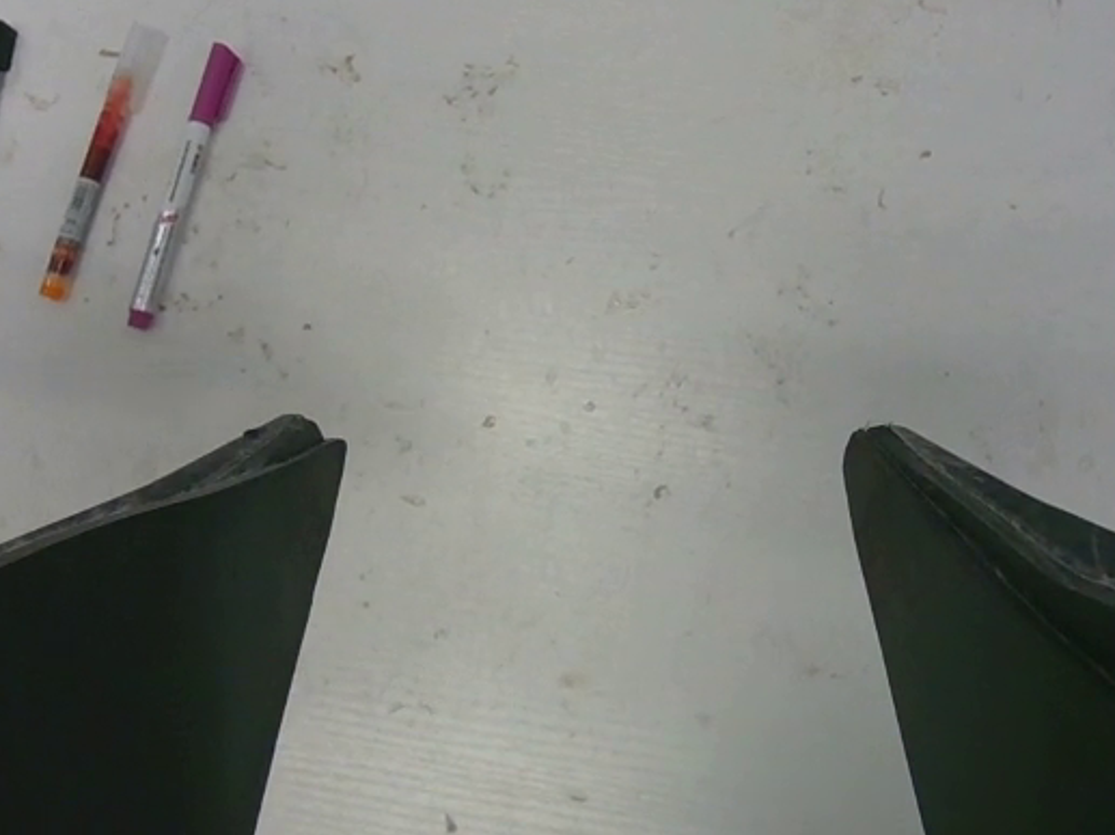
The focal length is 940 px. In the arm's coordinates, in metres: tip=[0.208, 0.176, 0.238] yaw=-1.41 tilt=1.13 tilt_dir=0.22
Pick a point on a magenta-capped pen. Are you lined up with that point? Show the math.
Magenta-capped pen: at (184, 182)
Where the gripper would land, going straight down: (666, 512)
Offset right in the picture: about -0.225 m
Offset up in the picture: about 0.153 m
Picture right, in the arm's axes = (cos(yaw), sin(yaw)) = (cos(-1.41), sin(-1.41)) = (0.160, -0.987)
Picture up, in the arm's axes = (-sin(yaw), cos(yaw)) = (0.987, 0.160)
Move = offset right * picture right + offset up * picture up = -0.225 * (0.160, -0.987) + 0.153 * (0.987, 0.160) = (0.115, 0.247) m
Target = tip + move = (0.208, 0.176) + (0.115, 0.247) = (0.323, 0.423) m
Distance to move = sqrt(0.115^2 + 0.247^2) = 0.272 m
Lined up (within 0.02 m)? 0.272 >= 0.02, so no
